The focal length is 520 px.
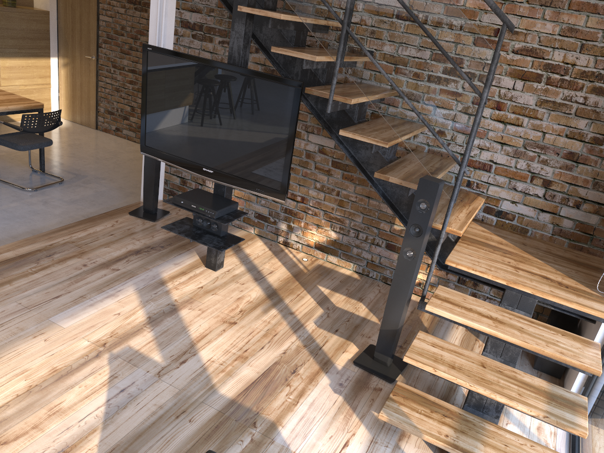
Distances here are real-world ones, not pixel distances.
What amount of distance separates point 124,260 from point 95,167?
2.75m

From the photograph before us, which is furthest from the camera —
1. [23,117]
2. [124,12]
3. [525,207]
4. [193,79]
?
[124,12]

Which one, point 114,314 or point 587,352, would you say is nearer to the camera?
point 587,352

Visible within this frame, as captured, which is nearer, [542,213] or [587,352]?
[587,352]

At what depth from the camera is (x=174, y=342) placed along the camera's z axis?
307cm

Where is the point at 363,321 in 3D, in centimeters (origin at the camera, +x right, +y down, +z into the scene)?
(42, 60, 364)

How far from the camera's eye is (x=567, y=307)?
9.31ft

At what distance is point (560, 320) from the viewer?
349 centimetres

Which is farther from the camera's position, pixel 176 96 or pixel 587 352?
pixel 176 96

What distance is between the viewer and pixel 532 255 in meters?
3.28

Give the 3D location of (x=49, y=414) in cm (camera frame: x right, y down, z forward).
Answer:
(-117, 83, 242)

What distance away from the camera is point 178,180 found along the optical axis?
4883 millimetres

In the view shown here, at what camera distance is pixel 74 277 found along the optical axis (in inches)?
139

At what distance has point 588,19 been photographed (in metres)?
3.11

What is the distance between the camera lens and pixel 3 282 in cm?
333

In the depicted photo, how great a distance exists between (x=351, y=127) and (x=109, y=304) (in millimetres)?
1874

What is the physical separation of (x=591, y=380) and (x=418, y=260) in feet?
3.99

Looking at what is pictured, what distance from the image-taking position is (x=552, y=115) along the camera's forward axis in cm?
333

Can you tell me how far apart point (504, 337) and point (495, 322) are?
0.12 metres

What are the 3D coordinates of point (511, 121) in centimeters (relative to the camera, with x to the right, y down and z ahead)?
(138, -75, 345)

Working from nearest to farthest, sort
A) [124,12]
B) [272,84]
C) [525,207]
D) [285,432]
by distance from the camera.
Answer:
1. [285,432]
2. [272,84]
3. [525,207]
4. [124,12]

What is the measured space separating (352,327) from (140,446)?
163 centimetres

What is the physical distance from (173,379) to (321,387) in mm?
809
